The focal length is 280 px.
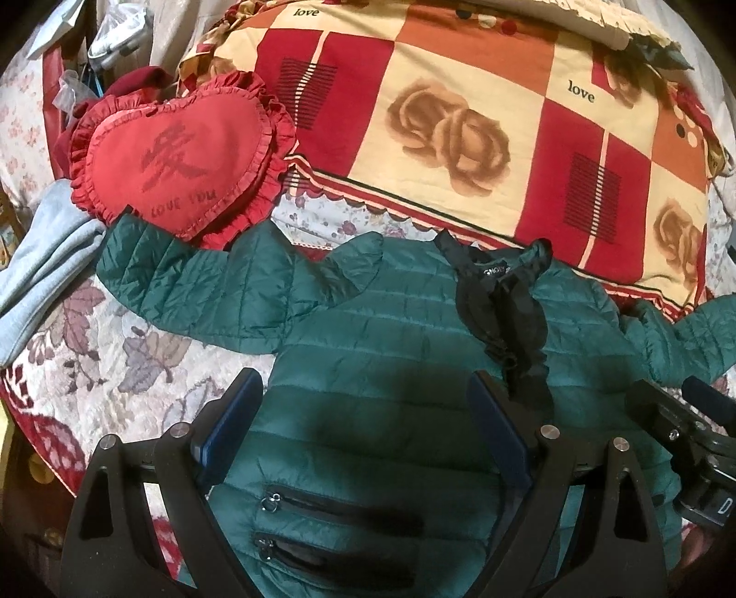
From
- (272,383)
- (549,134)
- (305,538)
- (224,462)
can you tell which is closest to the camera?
(224,462)

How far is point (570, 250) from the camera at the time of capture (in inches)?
14.46

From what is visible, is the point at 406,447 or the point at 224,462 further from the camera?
the point at 406,447

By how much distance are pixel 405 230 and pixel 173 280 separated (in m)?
0.37

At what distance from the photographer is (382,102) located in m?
0.37

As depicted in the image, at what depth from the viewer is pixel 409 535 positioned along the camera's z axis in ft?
0.45

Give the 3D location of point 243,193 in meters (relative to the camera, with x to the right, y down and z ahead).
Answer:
(-0.199, -0.178, 0.413)

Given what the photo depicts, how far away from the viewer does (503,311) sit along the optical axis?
0.998 feet

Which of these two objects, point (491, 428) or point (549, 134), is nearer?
point (491, 428)

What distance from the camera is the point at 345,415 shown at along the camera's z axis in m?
0.21

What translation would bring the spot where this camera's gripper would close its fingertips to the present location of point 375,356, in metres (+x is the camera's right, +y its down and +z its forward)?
(0.010, 0.015, 0.120)

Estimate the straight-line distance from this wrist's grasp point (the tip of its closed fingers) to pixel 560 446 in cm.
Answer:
9.1

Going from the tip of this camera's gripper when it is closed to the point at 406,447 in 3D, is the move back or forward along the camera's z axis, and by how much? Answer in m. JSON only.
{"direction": "forward", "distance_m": 0.055}

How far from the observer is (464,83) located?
33.1cm

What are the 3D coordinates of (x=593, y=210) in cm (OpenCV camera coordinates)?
(38.4, -15.2, 34.1)

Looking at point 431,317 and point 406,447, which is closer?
point 406,447

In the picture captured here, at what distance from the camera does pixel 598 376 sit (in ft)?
0.72

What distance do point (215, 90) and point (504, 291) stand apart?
0.59 meters

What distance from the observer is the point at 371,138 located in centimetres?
39.4

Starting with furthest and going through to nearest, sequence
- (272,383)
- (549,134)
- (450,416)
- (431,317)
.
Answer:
(549,134), (431,317), (272,383), (450,416)

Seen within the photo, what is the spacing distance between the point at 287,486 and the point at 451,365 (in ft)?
0.56

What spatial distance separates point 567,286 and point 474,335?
7.71 inches

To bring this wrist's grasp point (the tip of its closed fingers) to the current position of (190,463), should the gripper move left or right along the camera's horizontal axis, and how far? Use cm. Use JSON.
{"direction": "left", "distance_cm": 4.9}

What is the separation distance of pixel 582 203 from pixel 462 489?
0.45 meters

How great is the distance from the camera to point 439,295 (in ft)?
1.08

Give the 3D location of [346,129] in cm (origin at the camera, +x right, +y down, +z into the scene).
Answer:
(-2.9, -27.5, 39.4)

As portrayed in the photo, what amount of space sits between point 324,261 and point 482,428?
1.105ft
